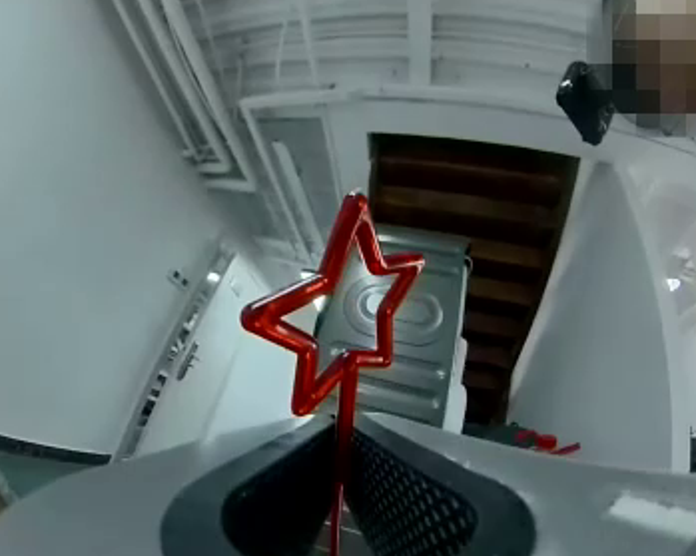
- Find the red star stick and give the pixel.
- (336, 309)
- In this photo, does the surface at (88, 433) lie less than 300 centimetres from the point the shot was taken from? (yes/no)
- Yes.
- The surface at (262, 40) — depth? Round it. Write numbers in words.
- One hundred forty-six centimetres.
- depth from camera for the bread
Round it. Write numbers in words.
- Not in frame.
